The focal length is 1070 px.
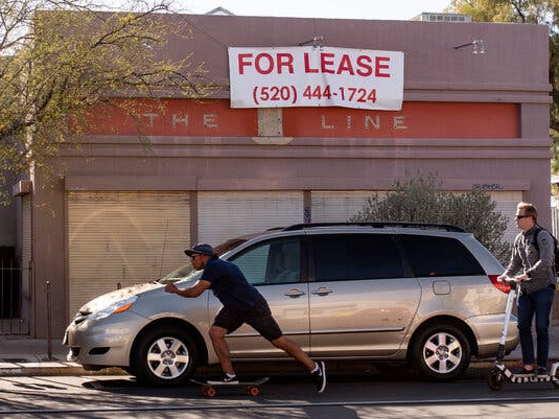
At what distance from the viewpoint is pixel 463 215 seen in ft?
54.5

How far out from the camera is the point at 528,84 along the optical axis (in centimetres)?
1964

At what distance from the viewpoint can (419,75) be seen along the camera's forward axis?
19.2 metres

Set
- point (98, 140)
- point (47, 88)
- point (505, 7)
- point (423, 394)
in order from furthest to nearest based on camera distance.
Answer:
point (505, 7), point (98, 140), point (47, 88), point (423, 394)

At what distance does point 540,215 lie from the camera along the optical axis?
19685 millimetres

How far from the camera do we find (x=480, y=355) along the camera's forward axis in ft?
40.3

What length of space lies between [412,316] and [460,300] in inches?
23.5

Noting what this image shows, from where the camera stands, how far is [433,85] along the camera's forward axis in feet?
62.7

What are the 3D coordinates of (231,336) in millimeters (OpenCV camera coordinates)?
(-526, 1396, 11698)

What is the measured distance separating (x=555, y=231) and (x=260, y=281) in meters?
12.3

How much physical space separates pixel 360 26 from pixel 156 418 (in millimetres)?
11211

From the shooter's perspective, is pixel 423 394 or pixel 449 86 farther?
pixel 449 86

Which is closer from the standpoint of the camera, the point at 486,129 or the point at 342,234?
the point at 342,234

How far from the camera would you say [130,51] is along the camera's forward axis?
51.9 ft

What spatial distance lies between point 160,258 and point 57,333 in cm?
210

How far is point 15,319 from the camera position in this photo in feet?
67.1

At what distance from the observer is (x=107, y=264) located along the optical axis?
17825 mm

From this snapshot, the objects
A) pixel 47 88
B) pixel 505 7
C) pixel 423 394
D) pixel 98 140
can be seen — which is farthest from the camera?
pixel 505 7

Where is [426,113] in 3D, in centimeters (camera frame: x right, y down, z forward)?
(264, -172, 1921)

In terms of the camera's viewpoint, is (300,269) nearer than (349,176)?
Yes

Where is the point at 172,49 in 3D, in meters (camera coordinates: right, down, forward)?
(-1.80, -2.70, 18.04)

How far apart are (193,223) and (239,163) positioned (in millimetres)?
1297

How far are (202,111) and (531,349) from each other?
342 inches
